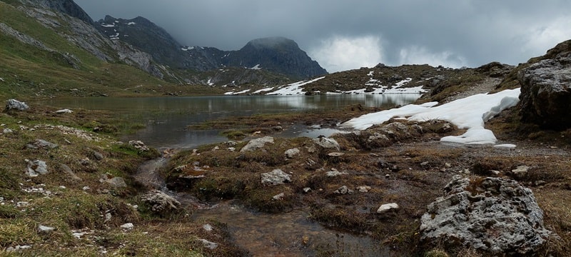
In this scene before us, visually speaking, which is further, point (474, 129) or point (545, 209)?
point (474, 129)

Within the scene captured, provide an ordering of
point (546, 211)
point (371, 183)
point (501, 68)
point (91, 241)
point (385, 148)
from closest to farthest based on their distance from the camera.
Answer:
point (91, 241), point (546, 211), point (371, 183), point (385, 148), point (501, 68)

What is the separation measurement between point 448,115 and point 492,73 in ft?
172

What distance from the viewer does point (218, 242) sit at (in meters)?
9.53

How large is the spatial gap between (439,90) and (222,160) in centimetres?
7079

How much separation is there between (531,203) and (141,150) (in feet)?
82.6

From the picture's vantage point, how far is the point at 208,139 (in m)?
34.5

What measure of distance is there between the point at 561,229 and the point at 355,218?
6.09 meters

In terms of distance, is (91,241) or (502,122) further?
(502,122)

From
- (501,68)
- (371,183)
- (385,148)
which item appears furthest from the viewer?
(501,68)

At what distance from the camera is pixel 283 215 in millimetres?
12469

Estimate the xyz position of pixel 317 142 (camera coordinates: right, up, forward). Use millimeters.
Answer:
(2575, -1103, 22438)

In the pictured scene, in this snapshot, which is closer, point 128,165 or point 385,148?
point 128,165

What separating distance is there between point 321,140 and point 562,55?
26.6m

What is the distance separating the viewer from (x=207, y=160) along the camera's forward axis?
1956 centimetres

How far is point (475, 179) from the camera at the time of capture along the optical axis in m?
10.2

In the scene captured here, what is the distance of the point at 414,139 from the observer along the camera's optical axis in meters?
28.5

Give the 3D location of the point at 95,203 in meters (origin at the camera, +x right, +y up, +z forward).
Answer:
(-6.52, -2.58, 9.70)

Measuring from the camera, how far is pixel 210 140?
110 ft

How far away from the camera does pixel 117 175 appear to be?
55.8 feet

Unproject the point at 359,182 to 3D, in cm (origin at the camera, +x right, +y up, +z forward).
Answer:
(400, -292, 1534)

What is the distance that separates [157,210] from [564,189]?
16950 mm

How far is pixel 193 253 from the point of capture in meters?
7.77
